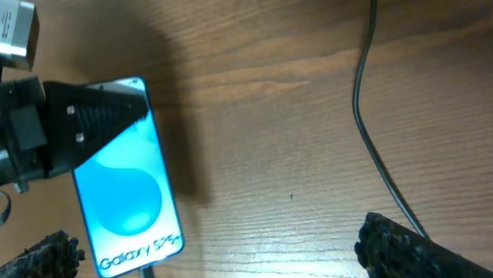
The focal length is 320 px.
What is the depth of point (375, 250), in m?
0.08
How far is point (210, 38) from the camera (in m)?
0.33
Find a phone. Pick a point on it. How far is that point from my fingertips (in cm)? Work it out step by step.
Where the fingertips would meet: at (204, 253), depth: about 9.5 cm
Phone: at (122, 178), depth: about 26.3 cm
Ahead = object depth - fingertip depth = 26.3 - 9.5 = 16.8 cm
Right of the fingertips: about -6.8 cm
Down from the fingertips: about 0.0 cm
Total distance = sqrt(ahead^2 + right^2 + down^2) = sqrt(16.8^2 + (-6.8)^2 + 0.0^2) = 18.1 cm
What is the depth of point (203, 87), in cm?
33.2
